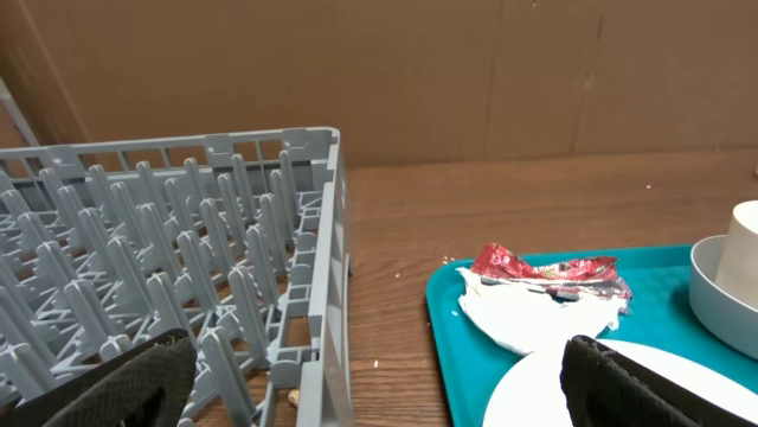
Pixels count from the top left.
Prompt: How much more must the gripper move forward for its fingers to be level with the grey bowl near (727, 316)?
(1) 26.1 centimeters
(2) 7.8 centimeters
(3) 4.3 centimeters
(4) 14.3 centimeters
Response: (4) 14.3 centimeters

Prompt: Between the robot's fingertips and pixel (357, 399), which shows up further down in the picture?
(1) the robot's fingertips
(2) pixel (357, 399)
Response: (2) pixel (357, 399)

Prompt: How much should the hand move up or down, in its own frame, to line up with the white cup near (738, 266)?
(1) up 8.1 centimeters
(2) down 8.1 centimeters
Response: (2) down 8.1 centimeters

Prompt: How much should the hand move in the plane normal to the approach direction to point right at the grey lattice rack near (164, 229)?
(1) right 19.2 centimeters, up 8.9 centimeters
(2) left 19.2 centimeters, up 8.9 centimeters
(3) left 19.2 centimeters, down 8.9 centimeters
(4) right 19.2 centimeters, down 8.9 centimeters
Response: (3) left 19.2 centimeters, down 8.9 centimeters

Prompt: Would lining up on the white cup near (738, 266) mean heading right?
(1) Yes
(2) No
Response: (1) Yes

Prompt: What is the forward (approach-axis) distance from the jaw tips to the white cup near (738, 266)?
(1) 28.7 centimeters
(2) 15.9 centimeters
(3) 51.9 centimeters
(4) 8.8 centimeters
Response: (2) 15.9 centimeters

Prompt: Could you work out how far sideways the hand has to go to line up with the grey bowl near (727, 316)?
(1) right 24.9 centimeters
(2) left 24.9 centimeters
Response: (1) right 24.9 centimeters

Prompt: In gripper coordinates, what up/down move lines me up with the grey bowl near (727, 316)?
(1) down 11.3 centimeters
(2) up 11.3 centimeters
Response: (1) down 11.3 centimeters

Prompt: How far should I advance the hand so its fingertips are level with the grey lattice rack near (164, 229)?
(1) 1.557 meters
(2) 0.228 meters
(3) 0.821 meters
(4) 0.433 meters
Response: (2) 0.228 meters

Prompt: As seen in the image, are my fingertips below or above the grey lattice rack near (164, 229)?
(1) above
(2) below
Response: (2) below

